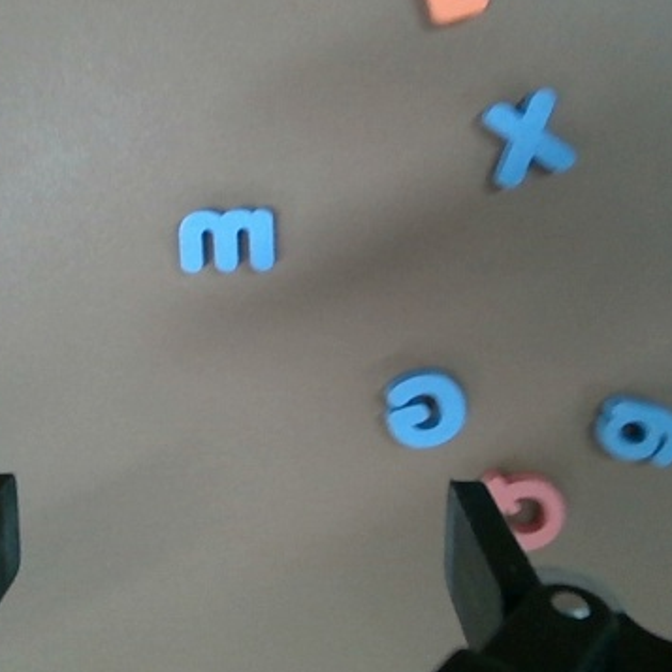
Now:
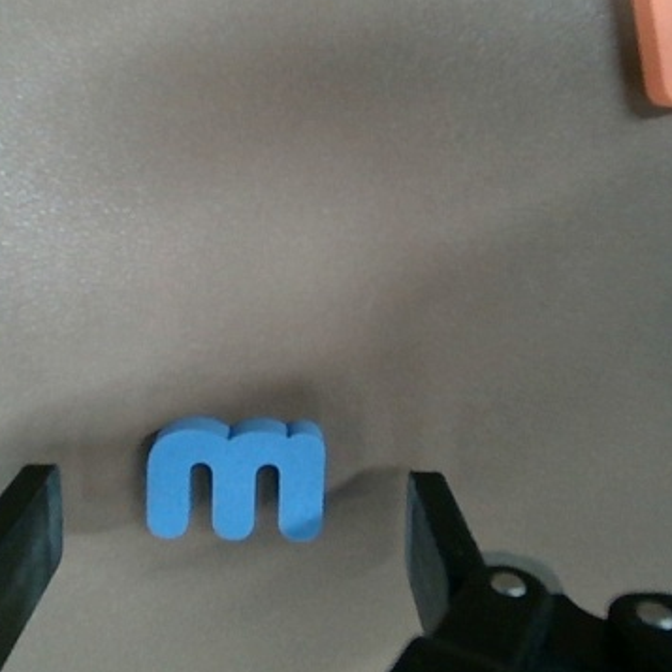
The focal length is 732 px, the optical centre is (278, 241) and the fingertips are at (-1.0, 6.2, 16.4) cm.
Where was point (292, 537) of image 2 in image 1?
[258, 270]
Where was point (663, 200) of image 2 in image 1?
[445, 74]
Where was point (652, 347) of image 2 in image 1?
[449, 157]
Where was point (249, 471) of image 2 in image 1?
[233, 233]
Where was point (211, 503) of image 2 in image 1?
[214, 252]
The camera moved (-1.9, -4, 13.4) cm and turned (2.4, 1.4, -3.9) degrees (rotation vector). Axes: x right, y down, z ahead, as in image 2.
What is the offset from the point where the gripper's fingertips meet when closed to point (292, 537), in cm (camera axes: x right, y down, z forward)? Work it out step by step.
Match in image 1: (258, 270)
Lens distortion: small
Without the rotation = (258, 270) rotated by (-2.4, -1.4, 3.9) degrees = (237, 299)
Shift in y = 299 − 537 = -238 px
Pixels from centre = 299 − 241 = 58 px
Depth = (focal length × move down − pixels from centre × move ahead) ÷ shift = (732 × (-4) − 58 × 13.4) ÷ (-238) = (-2928 − 777.2) ÷ (-238) = -3705.2 ÷ (-238) = 15.6 cm
Right of the camera = (x − centre x) × depth ÷ focal length = (292 − 278) × 15.6 ÷ 732 = 0.3 cm
Down from the camera = (y − centre y) × depth ÷ focal length = (537 − 241) × 15.6 ÷ 732 = 6.3 cm
Offset = (right, down, depth) − fingertips = (0.3, 6.3, 15.6) − (-1.0, 6.2, 16.4) = (1.3, 0.1, -0.8) cm
Between the fingers? yes
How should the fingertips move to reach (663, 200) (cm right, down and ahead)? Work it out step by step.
Match in image 1: (445, 74)
Lens distortion: small
Without the rotation = (445, 74) rotated by (-2.4, -1.4, 3.9) degrees = (435, 118)
Shift in x = 435 − 663 = -228 px
Pixels from centre = 435 − 278 = 157 px
Depth = (focal length × move right − pixels from centre × move ahead) ÷ shift = (732 × (-1.9) − 157 × 13.4) ÷ (-228) = (-1390.8 − 2103.8) ÷ (-228) = -3494.6 ÷ (-228) = 15.3 cm
Right of the camera = (x − centre x) × depth ÷ focal length = (663 − 278) × 15.3 ÷ 732 = 8.0 cm
Down from the camera = (y − centre y) × depth ÷ focal length = (200 − 241) × 15.3 ÷ 732 = -0.9 cm
Offset = (right, down, depth) − fingertips = (8.0, -0.9, 15.3) − (-1.0, 6.2, 16.4) = (9.0, -7.1, -1.1) cm
Between the fingers? no
